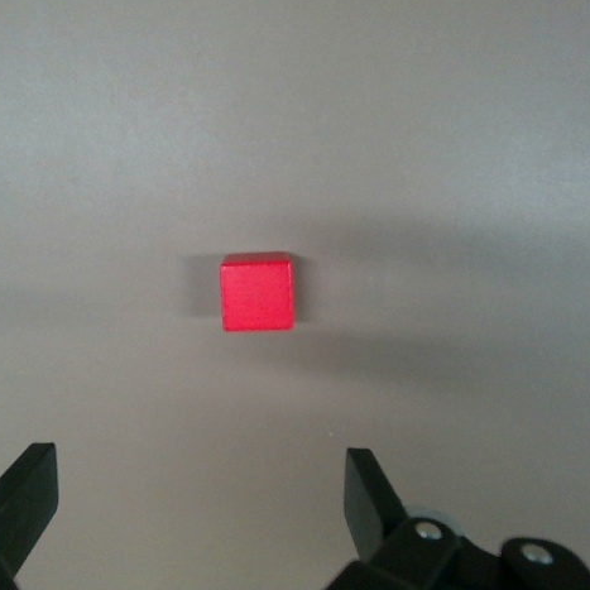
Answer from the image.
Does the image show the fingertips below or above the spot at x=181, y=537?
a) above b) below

a

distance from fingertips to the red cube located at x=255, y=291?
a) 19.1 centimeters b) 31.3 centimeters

a

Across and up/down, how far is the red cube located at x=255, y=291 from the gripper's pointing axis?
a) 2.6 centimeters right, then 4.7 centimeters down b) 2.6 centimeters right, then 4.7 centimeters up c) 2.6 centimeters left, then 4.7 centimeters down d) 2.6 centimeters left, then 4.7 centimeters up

b

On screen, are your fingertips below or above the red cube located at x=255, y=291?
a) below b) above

a

